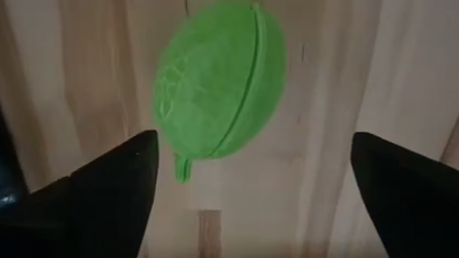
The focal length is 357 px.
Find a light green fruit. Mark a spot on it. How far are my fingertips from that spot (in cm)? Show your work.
Where the fingertips would meet: at (259, 152), depth ≈ 11.0 cm
Light green fruit: at (219, 77), depth ≈ 12.5 cm
Forward = object depth − fingertip depth = 12.5 − 11.0 = 1.5 cm
Right of the fingertips ≈ -1.3 cm
Down from the fingertips ≈ -2.3 cm
Straight-line distance = √(forward² + right² + down²) = √(1.5² + (-1.3)² + (-2.3)²) = 3.0 cm
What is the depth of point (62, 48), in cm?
16.0
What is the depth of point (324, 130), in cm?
18.2
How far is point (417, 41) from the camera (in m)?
0.163
